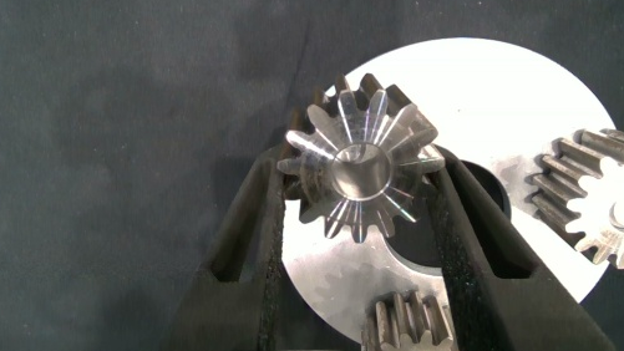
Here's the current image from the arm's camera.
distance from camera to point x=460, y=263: 88 millimeters.
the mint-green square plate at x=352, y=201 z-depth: Mint-green square plate not visible.
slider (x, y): Slider not visible.
